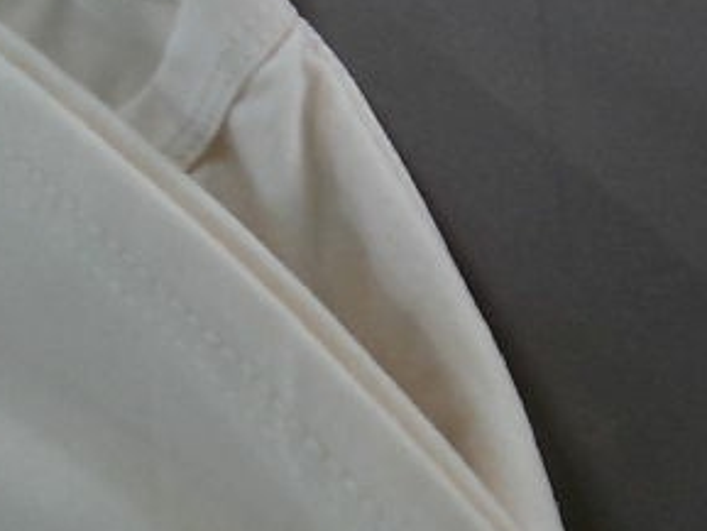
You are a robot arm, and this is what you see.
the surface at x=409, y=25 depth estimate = 19.2 cm
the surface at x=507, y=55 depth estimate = 18.7 cm
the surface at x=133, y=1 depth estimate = 19.9 cm
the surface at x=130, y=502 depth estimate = 18.8 cm
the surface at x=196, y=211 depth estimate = 19.2 cm
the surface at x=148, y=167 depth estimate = 19.6 cm
